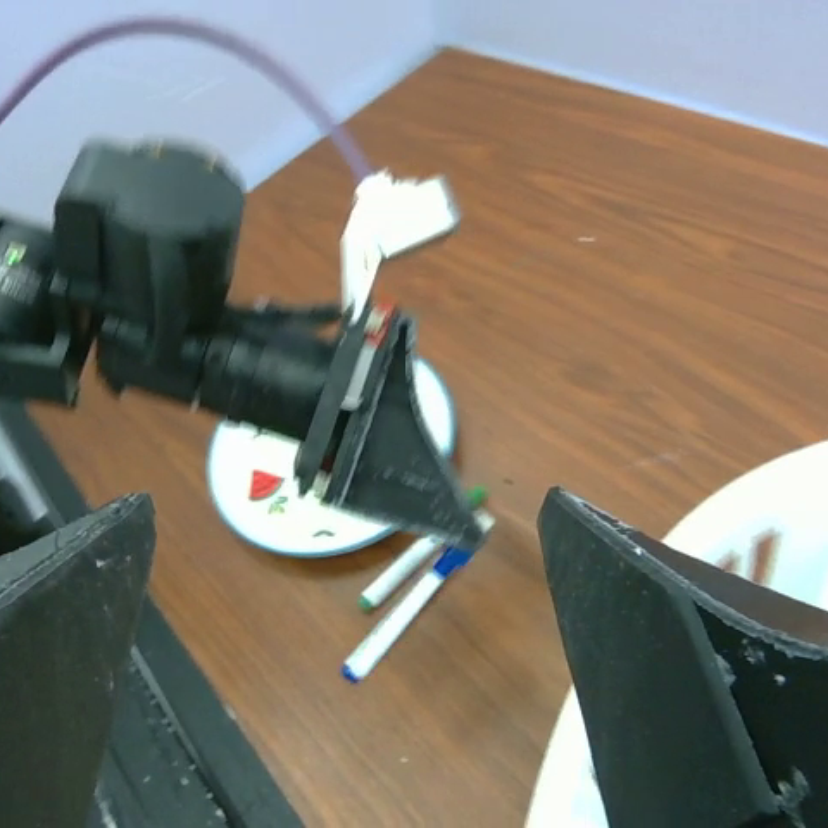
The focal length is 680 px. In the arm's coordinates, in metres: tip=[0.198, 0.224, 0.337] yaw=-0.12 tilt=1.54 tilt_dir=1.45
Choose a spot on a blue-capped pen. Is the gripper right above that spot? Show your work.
Blue-capped pen: pixel (380, 639)
Where the gripper would land: (503, 784)
Gap right in the image ≈ -0.068 m
Gap up in the image ≈ 0.090 m
Image right, in the arm's axes = (cos(yaw), sin(yaw)) = (cos(-0.12), sin(-0.12)) = (0.993, -0.120)
Image up, in the arm's axes = (-sin(yaw), cos(yaw)) = (0.120, 0.993)
Move = gap right × image right + gap up × image up = -0.068 × (0.993, -0.120) + 0.090 × (0.120, 0.993) = (-0.057, 0.098) m
New position = tip + move = (0.198, 0.224) + (-0.057, 0.098) = (0.141, 0.322) m
Distance to move = √((-0.057)² + 0.098²) = 0.113 m
Lined up (within 0.02 m)? 0.113 ≥ 0.02, so no
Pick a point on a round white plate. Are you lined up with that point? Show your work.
Round white plate: pixel (250, 464)
Where the gripper would land: (503, 784)
Gap right in the image ≈ -0.174 m
Gap up in the image ≈ 0.250 m
Image right, in the arm's axes = (cos(yaw), sin(yaw)) = (cos(-0.12), sin(-0.12)) = (0.993, -0.120)
Image up, in the arm's axes = (-sin(yaw), cos(yaw)) = (0.120, 0.993)
Move = gap right × image right + gap up × image up = -0.174 × (0.993, -0.120) + 0.250 × (0.120, 0.993) = (-0.143, 0.269) m
New position = tip + move = (0.198, 0.224) + (-0.143, 0.269) = (0.055, 0.493) m
Distance to move = √((-0.143)² + 0.269²) = 0.305 m
Lined up (within 0.02 m)? 0.305 ≥ 0.02, so no
